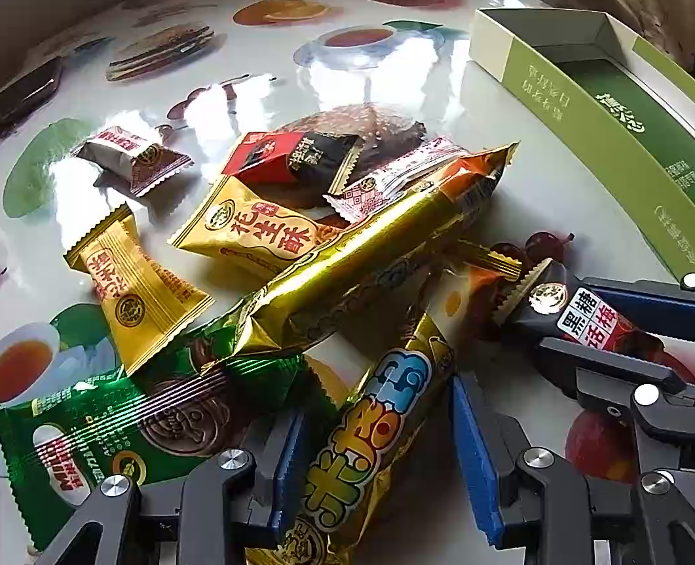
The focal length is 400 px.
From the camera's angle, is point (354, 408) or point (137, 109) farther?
point (137, 109)

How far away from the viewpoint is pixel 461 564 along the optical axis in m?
0.100

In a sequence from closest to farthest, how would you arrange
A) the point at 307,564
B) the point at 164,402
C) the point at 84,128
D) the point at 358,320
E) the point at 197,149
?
the point at 307,564, the point at 164,402, the point at 358,320, the point at 197,149, the point at 84,128

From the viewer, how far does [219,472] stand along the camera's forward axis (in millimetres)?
76

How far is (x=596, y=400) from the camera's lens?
0.100 m

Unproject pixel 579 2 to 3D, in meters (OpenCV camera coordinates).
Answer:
(0.351, -0.440, 0.438)

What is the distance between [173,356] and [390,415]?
0.071 meters

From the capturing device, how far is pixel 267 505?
0.232ft

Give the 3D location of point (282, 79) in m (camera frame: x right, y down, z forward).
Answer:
(-0.041, -0.122, 0.221)

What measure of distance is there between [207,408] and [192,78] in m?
0.215

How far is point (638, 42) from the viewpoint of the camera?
21.3cm

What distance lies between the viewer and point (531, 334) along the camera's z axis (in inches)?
5.04

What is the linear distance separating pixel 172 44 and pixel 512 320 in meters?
0.315

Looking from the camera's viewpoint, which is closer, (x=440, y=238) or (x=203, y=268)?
(x=440, y=238)

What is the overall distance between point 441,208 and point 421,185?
11mm

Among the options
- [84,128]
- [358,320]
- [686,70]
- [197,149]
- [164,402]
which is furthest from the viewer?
[686,70]

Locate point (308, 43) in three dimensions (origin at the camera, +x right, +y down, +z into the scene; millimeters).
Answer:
(-30, -165, 245)

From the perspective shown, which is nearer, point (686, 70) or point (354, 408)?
point (354, 408)

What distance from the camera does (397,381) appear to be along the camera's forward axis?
0.108m

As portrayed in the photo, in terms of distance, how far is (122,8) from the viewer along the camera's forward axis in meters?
0.336

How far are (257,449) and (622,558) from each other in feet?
0.279

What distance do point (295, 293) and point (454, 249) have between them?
0.062 meters

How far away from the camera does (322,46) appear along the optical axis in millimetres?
241
